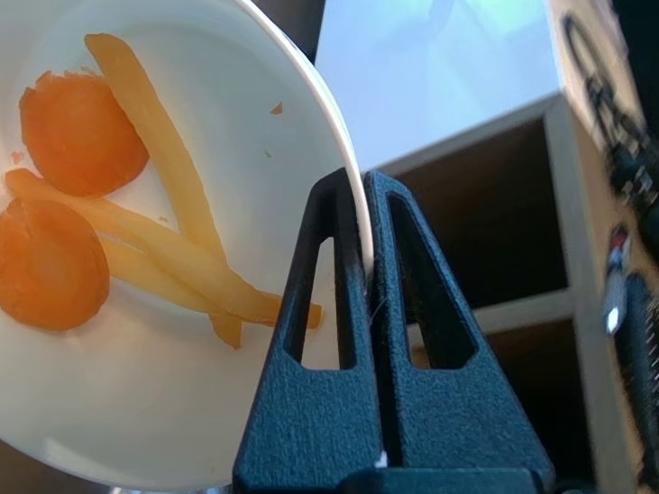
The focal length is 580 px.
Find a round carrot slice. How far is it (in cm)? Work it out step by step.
Position in the image: (80, 138)
Edge pixels: (42, 75), (111, 191)
Span in pixels = √((111 - 42)² + (191 - 75)²) = 135 px
Actual span ≈ 3.3 cm
Depth = focal length · actual span / span in pixels = 580 · 3.3 / 135 = 14.2 cm
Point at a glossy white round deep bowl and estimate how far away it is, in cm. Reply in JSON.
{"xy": [116, 397], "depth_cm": 14.9}
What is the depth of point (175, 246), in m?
0.147
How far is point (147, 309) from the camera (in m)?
0.163
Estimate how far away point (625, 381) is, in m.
0.334
